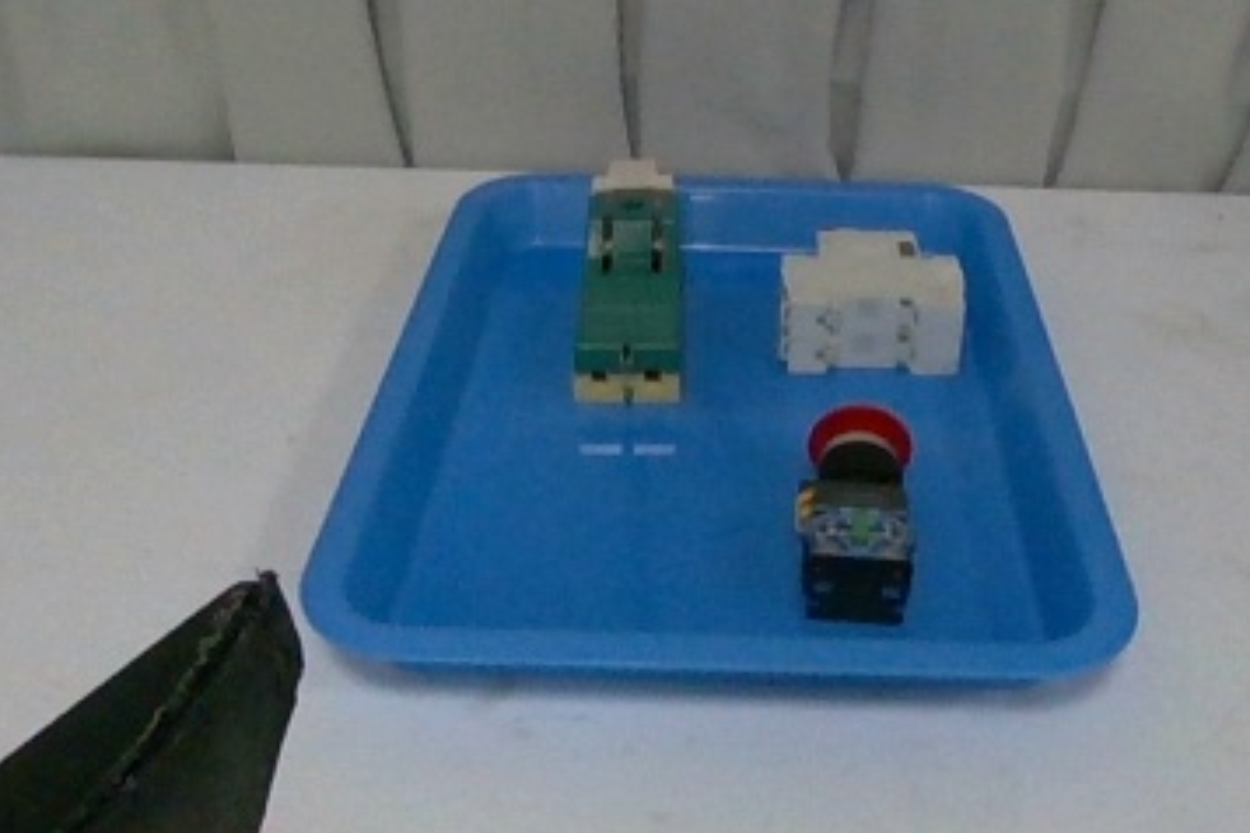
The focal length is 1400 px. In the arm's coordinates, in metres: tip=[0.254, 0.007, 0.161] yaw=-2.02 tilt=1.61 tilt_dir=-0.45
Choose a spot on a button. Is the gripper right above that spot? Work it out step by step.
Button: pixel (856, 516)
Going straight down, the gripper lands: below the image
Error right in the image ~ 0.045 m
Error up in the image ~ 0.300 m
Image right, in the arm's axes = (cos(yaw), sin(yaw)) = (cos(-2.02), sin(-2.02)) = (-0.434, -0.901)
Image up, in the arm's axes = (-sin(yaw), cos(yaw)) = (0.901, -0.434)
Move = error right * image right + error up * image up = 0.045 * (-0.434, -0.901) + 0.300 * (0.901, -0.434) = (0.251, -0.171) m
Target = tip + move = (0.254, 0.007) + (0.251, -0.171) = (0.505, -0.164) m
Distance to move = sqrt(0.251**2 + (-0.171)**2) = 0.304 m
Lined up (within 0.02 m)? 0.304 >= 0.02, so no
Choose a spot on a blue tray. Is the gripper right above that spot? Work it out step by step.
Blue tray: pixel (383, 582)
Going straight down, the gripper lands: below the image
Error right in the image ~ -0.113 m
Error up in the image ~ 0.290 m
Image right, in the arm's axes = (cos(yaw), sin(yaw)) = (cos(-2.02), sin(-2.02)) = (-0.434, -0.901)
Image up, in the arm's axes = (-sin(yaw), cos(yaw)) = (0.901, -0.434)
Move = error right * image right + error up * image up = -0.113 * (-0.434, -0.901) + 0.290 * (0.901, -0.434) = (0.310, -0.024) m
Target = tip + move = (0.254, 0.007) + (0.310, -0.024) = (0.564, -0.017) m
Distance to move = sqrt(0.310**2 + (-0.024)**2) = 0.311 m
Lined up (within 0.02 m)? 0.311 >= 0.02, so no
